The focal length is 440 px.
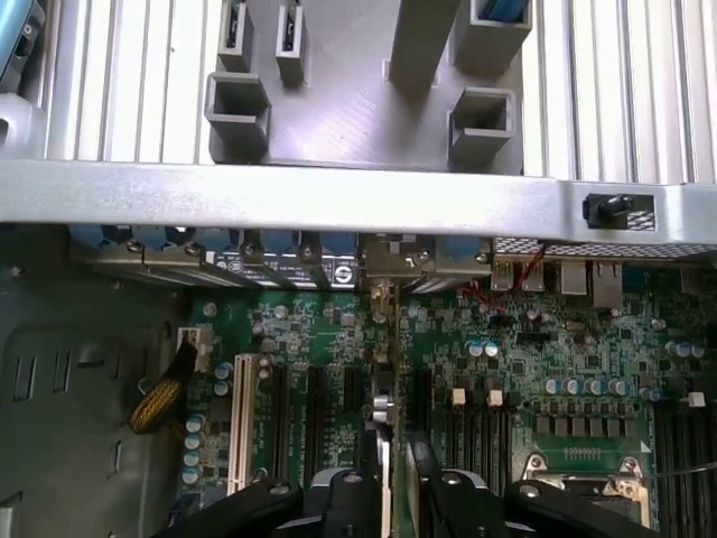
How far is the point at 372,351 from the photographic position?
260 millimetres

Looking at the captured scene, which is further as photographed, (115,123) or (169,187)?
(115,123)

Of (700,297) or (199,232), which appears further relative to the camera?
(700,297)

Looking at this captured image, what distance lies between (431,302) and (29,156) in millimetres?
204

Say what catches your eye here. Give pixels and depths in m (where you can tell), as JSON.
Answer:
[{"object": "processor socket", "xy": [577, 471], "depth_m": 0.255}, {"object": "gpu", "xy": [384, 448]}]

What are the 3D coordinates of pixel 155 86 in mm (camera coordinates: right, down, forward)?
(-139, -129, 300)

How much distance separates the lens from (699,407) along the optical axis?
0.251 metres

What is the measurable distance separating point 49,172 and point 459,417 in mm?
228

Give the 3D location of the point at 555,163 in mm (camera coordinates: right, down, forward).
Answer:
(137, -77, 304)

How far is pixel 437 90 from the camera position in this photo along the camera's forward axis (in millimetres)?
301

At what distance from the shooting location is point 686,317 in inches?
10.58

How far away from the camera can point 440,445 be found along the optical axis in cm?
25.5

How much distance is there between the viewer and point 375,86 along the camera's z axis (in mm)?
299

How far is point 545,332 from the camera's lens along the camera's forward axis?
0.868 feet

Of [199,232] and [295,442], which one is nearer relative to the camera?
[199,232]

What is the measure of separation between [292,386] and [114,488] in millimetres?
100

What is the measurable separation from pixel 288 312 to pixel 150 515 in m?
0.127

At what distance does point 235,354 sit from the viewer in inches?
10.22
